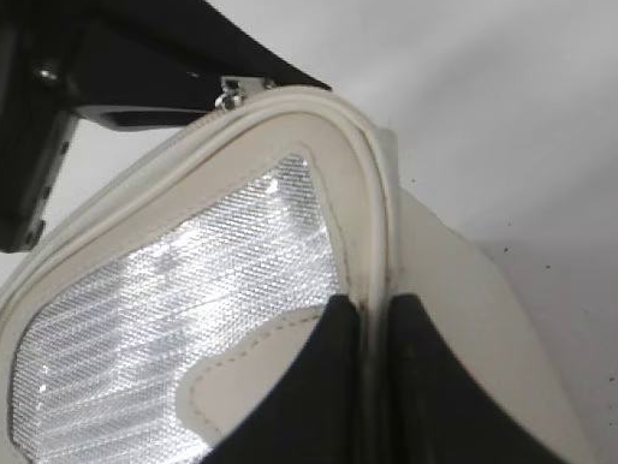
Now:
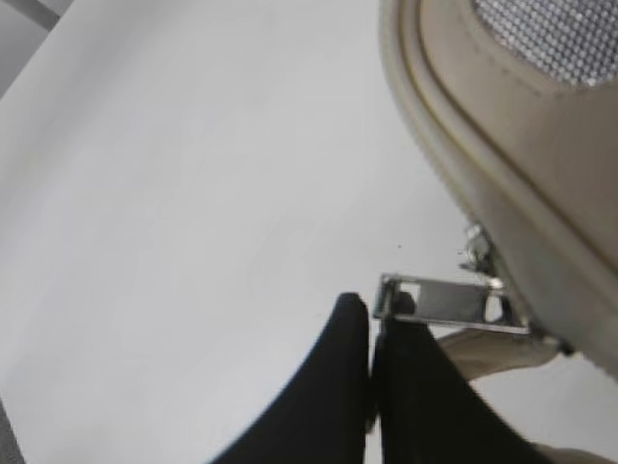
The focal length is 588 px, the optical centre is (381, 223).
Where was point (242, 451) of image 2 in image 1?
on the gripper
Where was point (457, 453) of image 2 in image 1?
on the gripper
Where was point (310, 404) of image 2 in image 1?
on the gripper
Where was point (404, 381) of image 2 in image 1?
on the gripper
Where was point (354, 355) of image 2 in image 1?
on the gripper
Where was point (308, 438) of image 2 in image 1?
on the gripper
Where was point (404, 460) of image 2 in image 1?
on the gripper
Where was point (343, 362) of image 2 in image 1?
on the gripper
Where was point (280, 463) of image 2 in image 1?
on the gripper
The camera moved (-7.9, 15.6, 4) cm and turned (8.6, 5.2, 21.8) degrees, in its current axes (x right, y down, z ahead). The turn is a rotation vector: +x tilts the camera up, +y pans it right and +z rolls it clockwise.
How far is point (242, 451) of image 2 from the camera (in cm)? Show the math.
In image 1: it moves with the camera, so can't triangulate
Estimated depth ~ 7.0 cm
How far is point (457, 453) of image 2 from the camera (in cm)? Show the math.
In image 1: it moves with the camera, so can't triangulate
Estimated depth ~ 6.8 cm
